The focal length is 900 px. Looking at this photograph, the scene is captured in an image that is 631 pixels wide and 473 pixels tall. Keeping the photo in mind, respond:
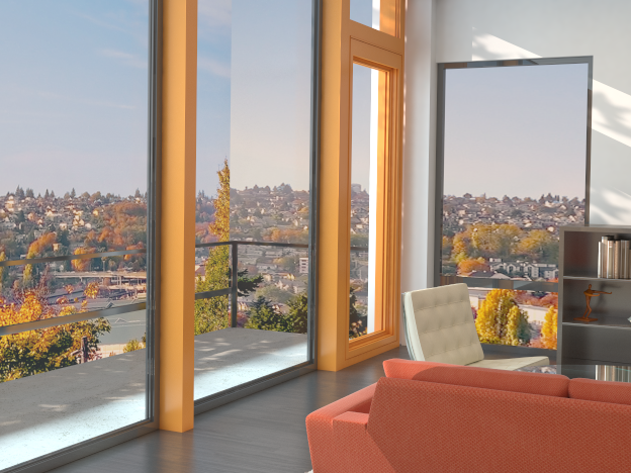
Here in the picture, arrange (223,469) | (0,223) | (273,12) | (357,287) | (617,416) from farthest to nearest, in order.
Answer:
(357,287)
(273,12)
(223,469)
(0,223)
(617,416)

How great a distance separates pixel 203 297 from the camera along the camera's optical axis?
5.78m

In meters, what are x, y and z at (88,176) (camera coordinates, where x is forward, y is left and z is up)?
(4.82, 1.20, 0.32)

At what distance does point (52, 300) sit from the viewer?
15.2ft

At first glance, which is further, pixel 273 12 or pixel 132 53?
pixel 273 12

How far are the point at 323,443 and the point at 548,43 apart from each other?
5.29 m

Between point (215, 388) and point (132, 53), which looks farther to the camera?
point (215, 388)

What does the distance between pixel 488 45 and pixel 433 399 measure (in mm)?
5412

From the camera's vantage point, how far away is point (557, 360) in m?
6.95

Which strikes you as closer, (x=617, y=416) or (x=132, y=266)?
(x=617, y=416)

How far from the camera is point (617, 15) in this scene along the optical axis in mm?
7246

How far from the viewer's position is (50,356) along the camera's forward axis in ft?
15.2

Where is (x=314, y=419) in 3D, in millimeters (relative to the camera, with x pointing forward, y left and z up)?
(3237, 0, -657)

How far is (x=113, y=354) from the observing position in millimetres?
5057

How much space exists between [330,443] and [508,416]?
0.69 m

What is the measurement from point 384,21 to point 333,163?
1649mm

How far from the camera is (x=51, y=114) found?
457 cm

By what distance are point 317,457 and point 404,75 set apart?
213 inches

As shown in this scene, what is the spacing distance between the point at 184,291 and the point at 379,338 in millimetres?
2929

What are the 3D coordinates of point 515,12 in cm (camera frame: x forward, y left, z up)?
(765, -173, 195)

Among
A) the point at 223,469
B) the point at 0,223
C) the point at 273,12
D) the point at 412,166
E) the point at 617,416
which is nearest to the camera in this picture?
the point at 617,416

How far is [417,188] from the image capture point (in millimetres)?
8030

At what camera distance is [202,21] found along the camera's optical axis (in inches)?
222
